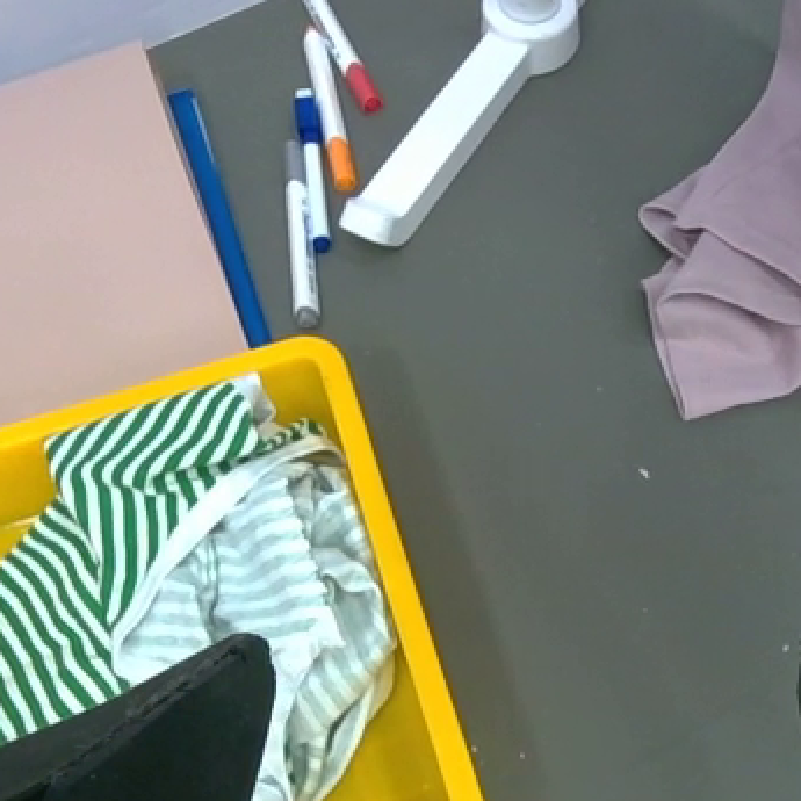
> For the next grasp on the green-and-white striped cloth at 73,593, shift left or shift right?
left
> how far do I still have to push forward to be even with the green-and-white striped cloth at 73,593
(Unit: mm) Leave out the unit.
153
